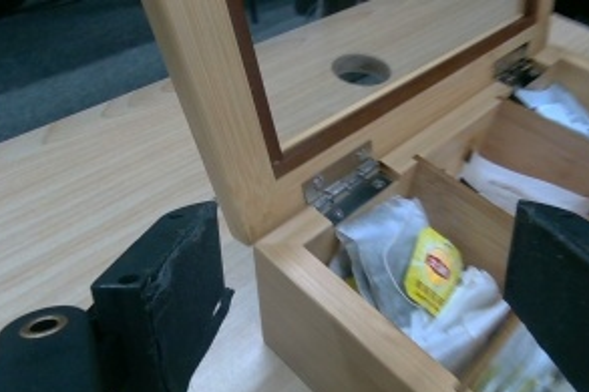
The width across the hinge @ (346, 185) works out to 1.9 cm.
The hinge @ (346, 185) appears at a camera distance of 17.2 cm.
